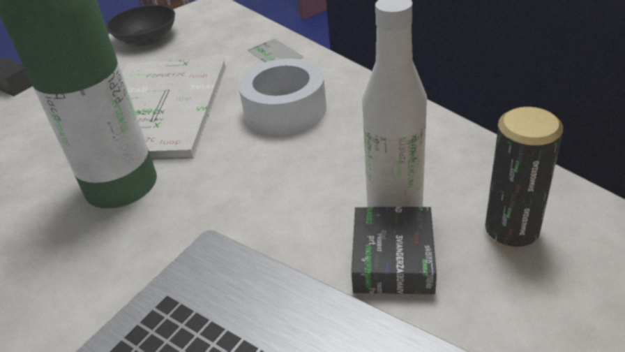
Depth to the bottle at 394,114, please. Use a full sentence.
The depth of the bottle at 394,114 is 520 millimetres.
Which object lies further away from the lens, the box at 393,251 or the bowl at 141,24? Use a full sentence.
For the box at 393,251 versus the bowl at 141,24, the deeper object is the bowl.
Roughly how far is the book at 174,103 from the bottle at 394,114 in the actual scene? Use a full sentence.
The book at 174,103 and the bottle at 394,114 are 397 millimetres apart.
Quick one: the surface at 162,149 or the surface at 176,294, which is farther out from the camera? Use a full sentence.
Comparing the surface at 162,149 and the surface at 176,294, the more distant object is the surface at 162,149.
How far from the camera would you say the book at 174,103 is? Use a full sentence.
Along the camera's viewing axis, the book at 174,103 is 811 millimetres out.
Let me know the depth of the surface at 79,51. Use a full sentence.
The surface at 79,51 is at a depth of 557 millimetres.
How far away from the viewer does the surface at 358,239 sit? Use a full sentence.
The range from the camera to the surface at 358,239 is 560 millimetres.
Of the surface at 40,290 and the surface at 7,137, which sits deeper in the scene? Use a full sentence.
In this photo, of the surface at 40,290 and the surface at 7,137, the more distant one is the surface at 7,137.
